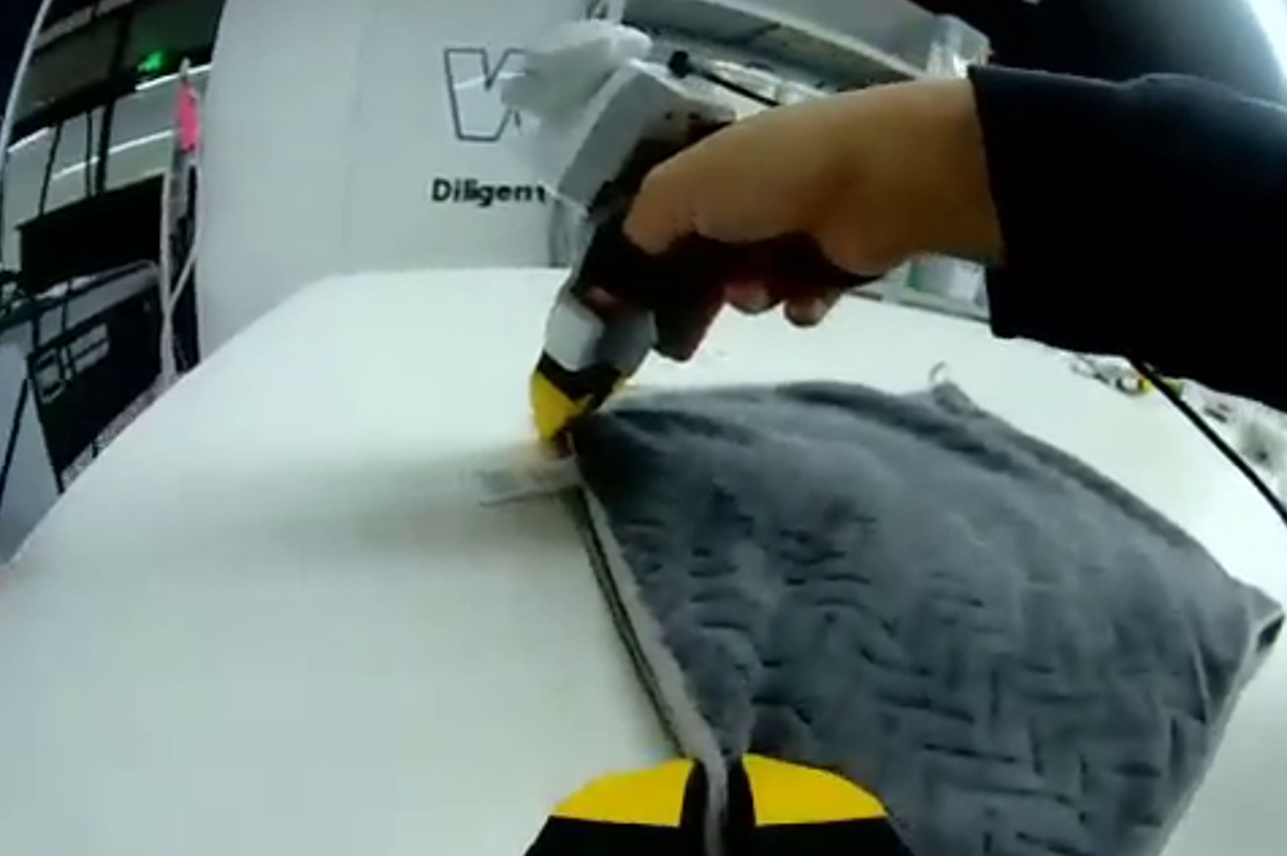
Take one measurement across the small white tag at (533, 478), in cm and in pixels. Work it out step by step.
Real size ≈ 4.4 cm
Edges: (481, 488), (575, 472)
Size in pixels = √((575 − 481)² + (488 − 472)²) = 95 px
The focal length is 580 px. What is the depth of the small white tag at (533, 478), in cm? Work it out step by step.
Distance from the camera = focal length × real size / size in pixels = 580 × 4.4 / 95 = 26.9 cm
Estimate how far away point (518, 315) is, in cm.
57.0
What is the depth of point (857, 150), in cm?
13.9
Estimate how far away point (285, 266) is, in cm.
197.6
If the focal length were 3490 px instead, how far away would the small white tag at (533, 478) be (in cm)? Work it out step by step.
Distance from the camera = focal length × real size / size in pixels = 3490 × 4.4 / 95 = 161.6 cm
